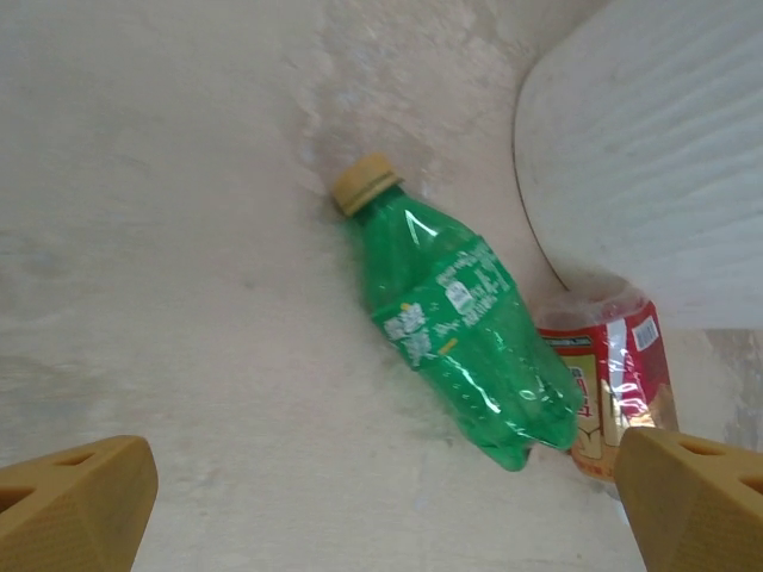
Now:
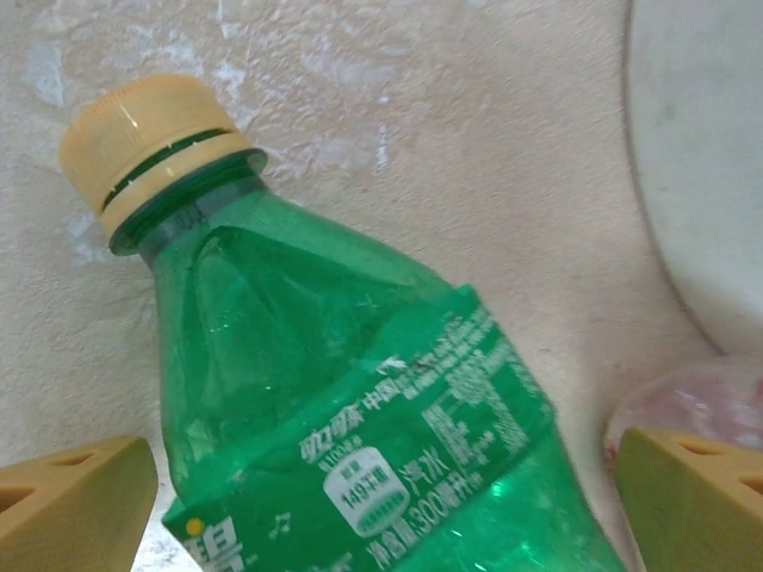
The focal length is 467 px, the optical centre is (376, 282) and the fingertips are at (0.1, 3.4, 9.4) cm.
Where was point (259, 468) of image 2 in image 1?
[423, 286]
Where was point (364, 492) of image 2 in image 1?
[459, 297]
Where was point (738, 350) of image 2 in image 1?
[575, 286]
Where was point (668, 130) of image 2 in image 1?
[536, 189]
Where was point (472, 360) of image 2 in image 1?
[487, 256]
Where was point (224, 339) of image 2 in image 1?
[398, 246]
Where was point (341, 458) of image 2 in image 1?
[449, 284]
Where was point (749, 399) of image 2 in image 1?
[587, 301]
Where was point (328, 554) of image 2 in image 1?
[450, 319]
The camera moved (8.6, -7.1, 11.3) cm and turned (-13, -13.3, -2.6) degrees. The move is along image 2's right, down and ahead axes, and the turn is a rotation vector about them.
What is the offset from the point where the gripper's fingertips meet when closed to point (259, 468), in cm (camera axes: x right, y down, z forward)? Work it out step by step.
Match in image 1: (423, 286)
Lens distortion: small
Corrected for the turn = (423, 286) rotated by (13, 13.3, 2.6) degrees = (543, 180)
Shift in y = 180 − 468 = -288 px
Pixels from centre = 180 − 282 = -102 px
Depth = (focal length × move down − pixels from centre × move ahead) ÷ shift = (467 × (-7.1) − (-102) × 11.3) ÷ (-288) = (-3315.7 − (-1152.6)) ÷ (-288) = -2163.1 ÷ (-288) = 7.5 cm
Right of the camera = (x − centre x) × depth ÷ focal length = (259 − 376) × 7.5 ÷ 467 = -1.9 cm
Down from the camera = (y − centre y) × depth ÷ focal length = (468 − 282) × 7.5 ÷ 467 = 3.0 cm
Offset = (right, down, depth) − fingertips = (-1.9, 3.0, 7.5) − (0.1, 3.4, 9.4) = (-2.0, -0.4, -1.9) cm
Between the fingers? maybe
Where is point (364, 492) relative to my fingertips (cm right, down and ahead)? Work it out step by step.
Match in image 1: (459, 297)
Lens distortion: small
Corrected for the turn = (459, 297) rotated by (13, 13.3, 2.6) degrees = (583, 193)
Shift in y = 193 − 492 = -299 px
Pixels from centre = 193 − 282 = -89 px
Depth = (focal length × move down − pixels from centre × move ahead) ÷ shift = (467 × (-7.1) − (-89) × 11.3) ÷ (-299) = (-3315.7 − (-1005.7)) ÷ (-299) = -2310 ÷ (-299) = 7.7 cm
Right of the camera = (x − centre x) × depth ÷ focal length = (364 − 376) × 7.7 ÷ 467 = -0.2 cm
Down from the camera = (y − centre y) × depth ÷ focal length = (492 − 282) × 7.7 ÷ 467 = 3.5 cm
Offset = (right, down, depth) − fingertips = (-0.2, 3.5, 7.7) − (0.1, 3.4, 9.4) = (-0.3, 0.1, -1.7) cm
Between the fingers? yes
